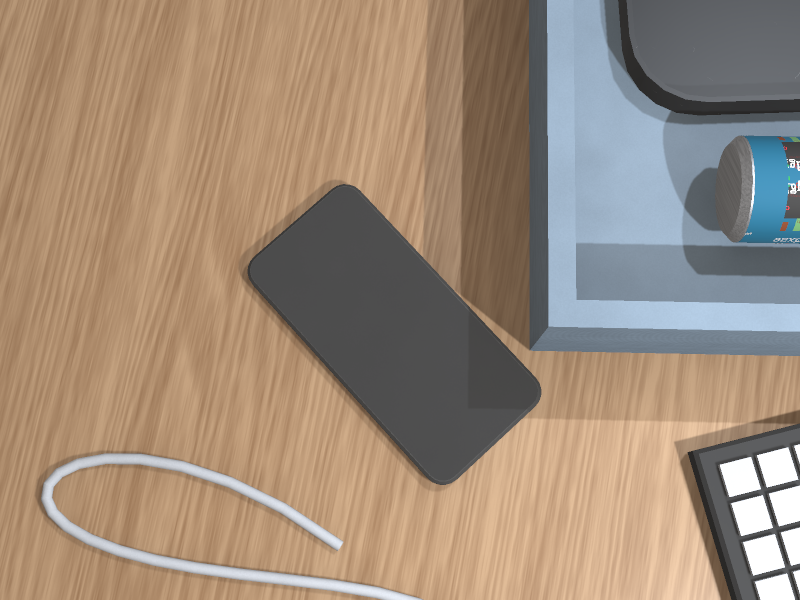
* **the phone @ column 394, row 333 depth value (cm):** 54.9
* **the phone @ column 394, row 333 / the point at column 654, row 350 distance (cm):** 13.1
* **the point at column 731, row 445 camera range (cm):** 53.2
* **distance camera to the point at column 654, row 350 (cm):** 54.5
